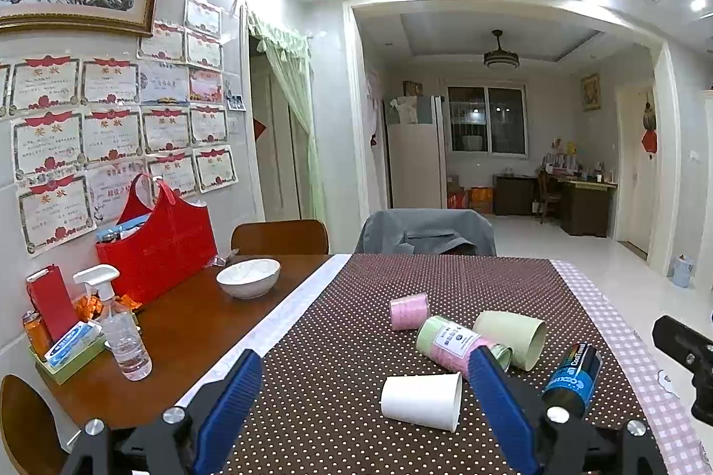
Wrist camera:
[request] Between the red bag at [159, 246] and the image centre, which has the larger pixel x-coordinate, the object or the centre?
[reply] The centre
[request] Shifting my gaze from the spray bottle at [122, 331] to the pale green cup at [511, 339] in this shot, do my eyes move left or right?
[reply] Right
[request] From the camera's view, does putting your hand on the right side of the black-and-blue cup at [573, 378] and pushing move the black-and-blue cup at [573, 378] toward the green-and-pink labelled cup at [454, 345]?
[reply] Yes
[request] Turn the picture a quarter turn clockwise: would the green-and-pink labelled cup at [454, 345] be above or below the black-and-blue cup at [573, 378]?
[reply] Above
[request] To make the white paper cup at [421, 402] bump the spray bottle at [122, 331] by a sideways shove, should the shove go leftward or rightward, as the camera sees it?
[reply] Leftward
